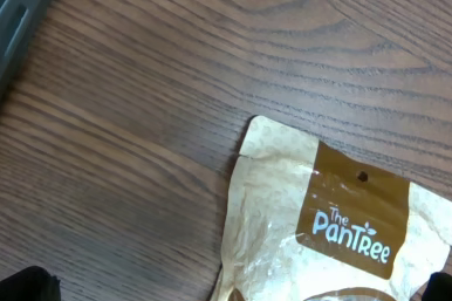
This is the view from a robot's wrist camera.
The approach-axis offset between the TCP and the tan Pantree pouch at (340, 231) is 10.3 cm.
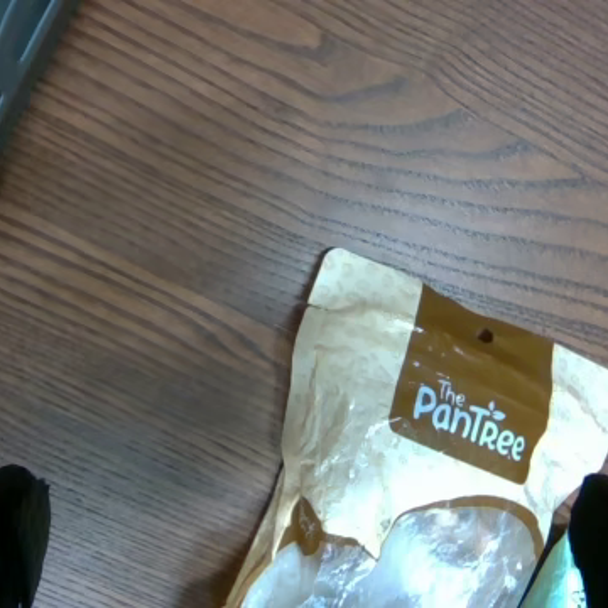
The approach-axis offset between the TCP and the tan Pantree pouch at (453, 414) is 10.3 cm.
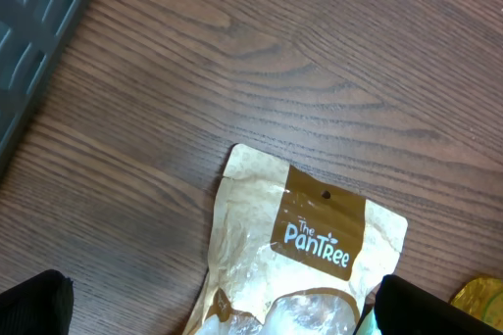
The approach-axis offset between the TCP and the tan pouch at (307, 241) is 10.4 cm.
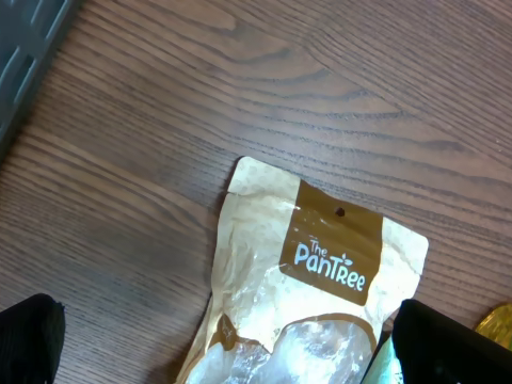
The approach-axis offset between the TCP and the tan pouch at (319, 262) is 10.4 cm.
